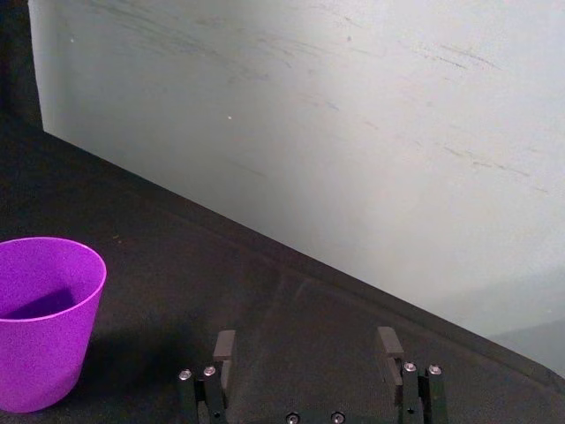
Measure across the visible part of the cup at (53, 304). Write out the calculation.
Real size ≈ 9.9 cm
Opposite edges: (53, 238), (53, 404)
Size in pixels = 404 − 238 = 166 px
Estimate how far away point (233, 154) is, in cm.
73.6
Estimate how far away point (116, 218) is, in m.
0.371
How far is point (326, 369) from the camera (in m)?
0.290
